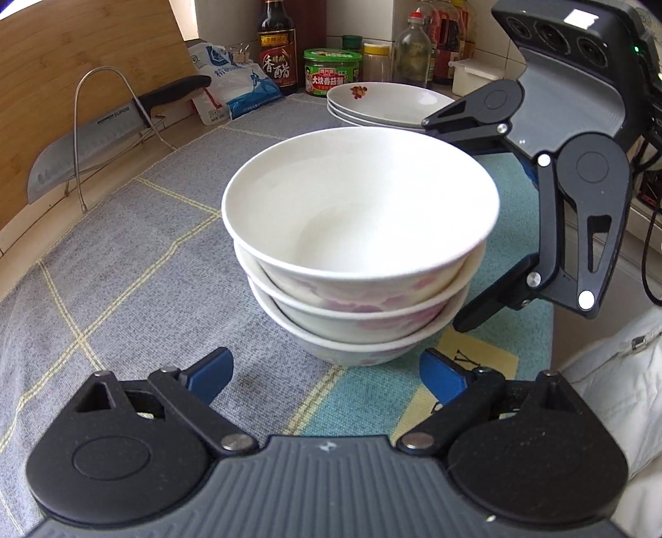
1. Can you tell how far the point at x=500, y=243 is from the camera?
A: 22.2 cm
B: 32.0 cm
A
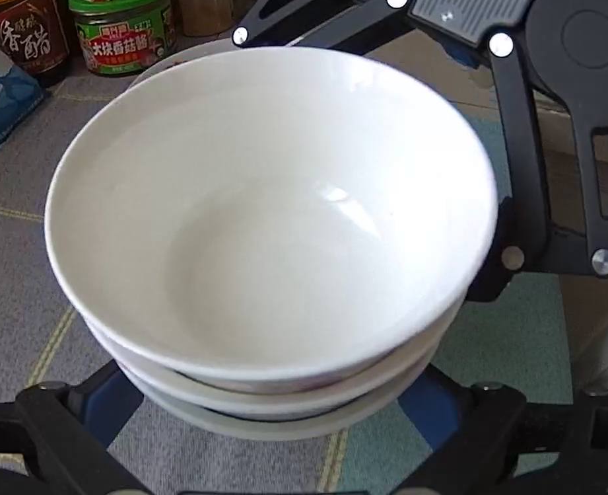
2. Can you tell how far the point at x=251, y=485 is from the camera?
A: 13.6 cm
B: 20.4 cm
B
